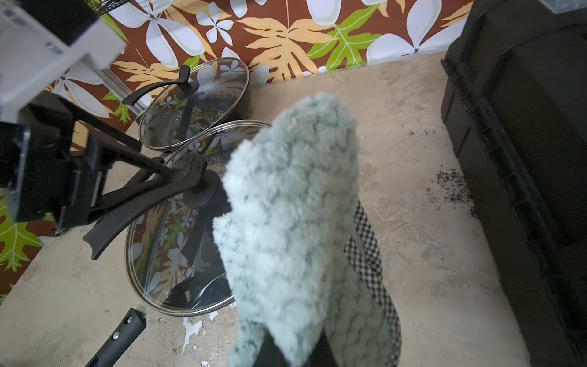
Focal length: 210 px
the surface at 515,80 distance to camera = 19.6 cm
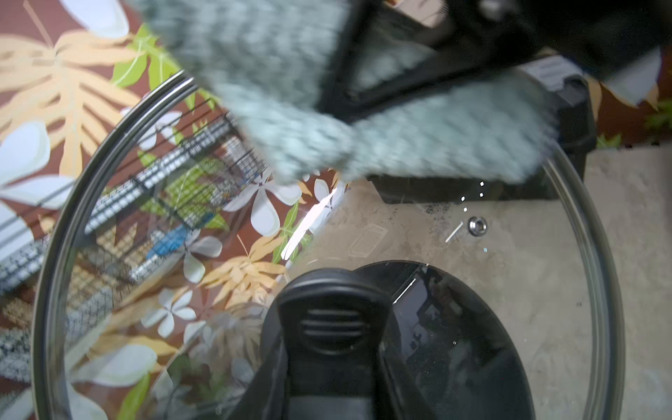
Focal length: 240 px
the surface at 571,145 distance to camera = 35.0 cm
